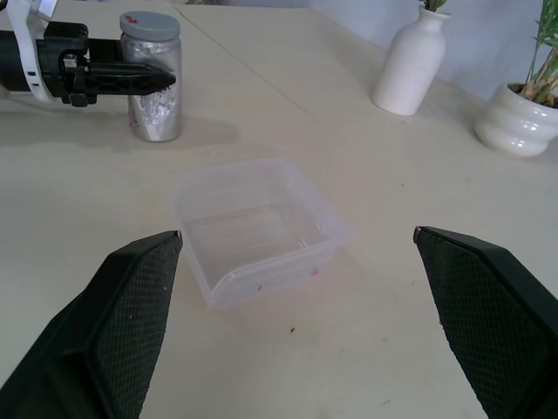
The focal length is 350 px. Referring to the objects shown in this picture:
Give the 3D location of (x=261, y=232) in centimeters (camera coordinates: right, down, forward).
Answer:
(-1.2, 2.2, 29.1)

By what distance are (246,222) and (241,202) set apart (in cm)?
2.2

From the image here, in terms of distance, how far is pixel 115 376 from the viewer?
0.06 m

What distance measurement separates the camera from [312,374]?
210 mm

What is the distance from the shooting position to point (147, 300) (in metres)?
0.07

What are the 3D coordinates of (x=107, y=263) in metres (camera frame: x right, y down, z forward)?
(-0.035, 0.012, 0.072)

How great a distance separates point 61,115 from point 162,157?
121 millimetres

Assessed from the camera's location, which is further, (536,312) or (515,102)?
(515,102)

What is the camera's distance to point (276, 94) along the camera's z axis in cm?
49.9

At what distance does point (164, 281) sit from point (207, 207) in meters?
0.21

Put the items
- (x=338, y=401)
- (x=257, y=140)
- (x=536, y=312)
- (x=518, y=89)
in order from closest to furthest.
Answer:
1. (x=536, y=312)
2. (x=338, y=401)
3. (x=257, y=140)
4. (x=518, y=89)

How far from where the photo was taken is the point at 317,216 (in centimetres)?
30.9

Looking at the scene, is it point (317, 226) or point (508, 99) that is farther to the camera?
point (508, 99)

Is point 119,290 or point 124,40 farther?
point 124,40

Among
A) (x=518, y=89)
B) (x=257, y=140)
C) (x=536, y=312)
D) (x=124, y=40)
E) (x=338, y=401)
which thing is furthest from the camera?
(x=518, y=89)

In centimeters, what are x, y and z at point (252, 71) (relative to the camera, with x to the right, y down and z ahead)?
(-3.6, -21.2, 54.7)

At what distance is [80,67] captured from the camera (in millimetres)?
281

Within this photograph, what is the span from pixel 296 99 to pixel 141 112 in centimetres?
23.5

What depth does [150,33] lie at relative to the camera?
0.973 feet

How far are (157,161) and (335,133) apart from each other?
22.7 cm

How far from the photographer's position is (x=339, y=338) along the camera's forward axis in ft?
0.76

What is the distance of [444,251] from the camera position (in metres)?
0.09

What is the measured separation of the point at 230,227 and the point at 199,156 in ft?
0.34
